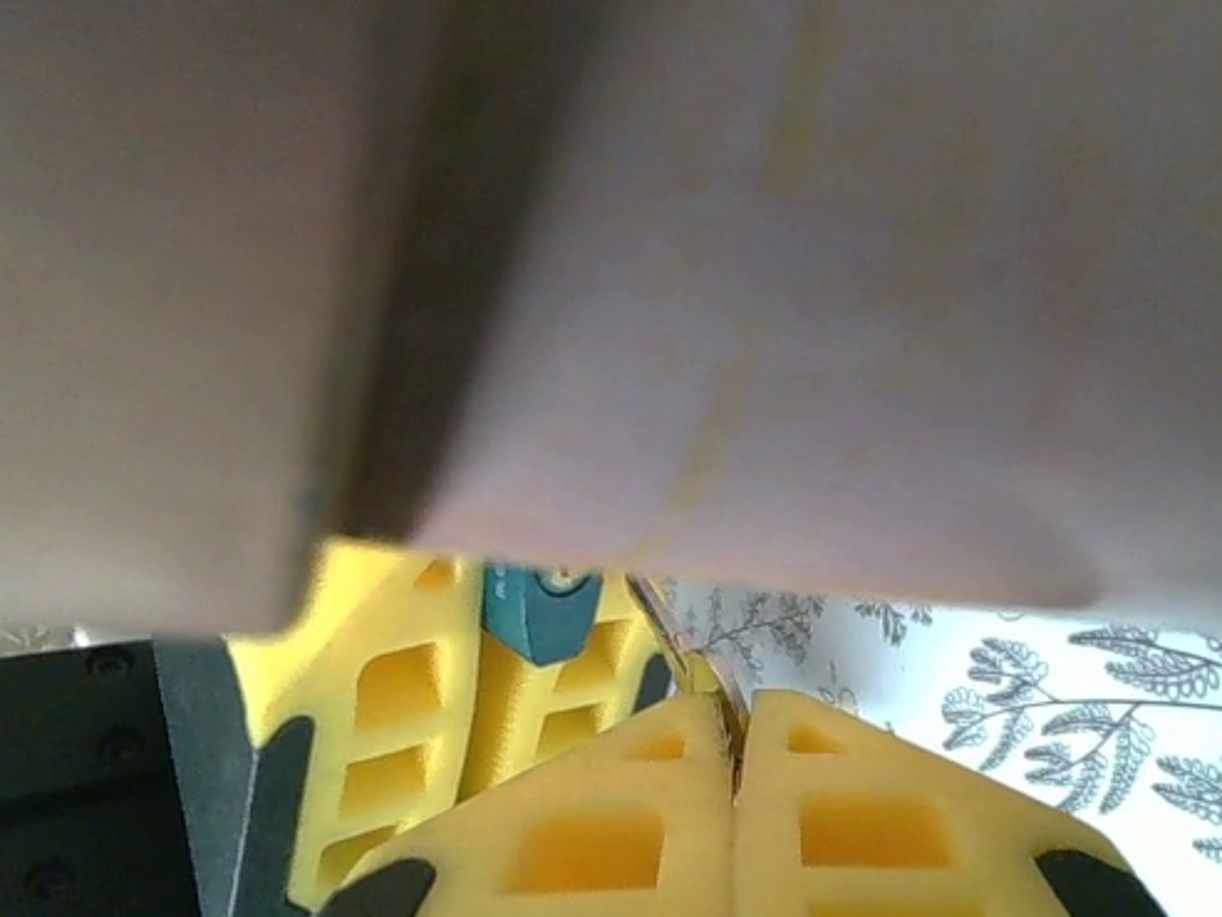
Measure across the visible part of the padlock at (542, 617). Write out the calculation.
Real size ≈ 1.3 cm
Edge pixels: (483, 612), (594, 622)
Size in the image = √((594 - 483)² + (622 - 612)²) = 111 px
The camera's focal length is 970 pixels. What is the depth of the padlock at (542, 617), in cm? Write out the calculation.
Distance from the camera = focal length × real size / size in the image = 970 × 1.3 / 111 = 11.4 cm
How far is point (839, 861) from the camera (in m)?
0.072
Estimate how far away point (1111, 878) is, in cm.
6.0
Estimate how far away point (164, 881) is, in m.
0.134
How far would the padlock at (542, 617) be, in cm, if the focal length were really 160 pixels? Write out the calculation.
Distance from the camera = focal length × real size / size in the image = 160 × 1.3 / 111 = 1.9 cm
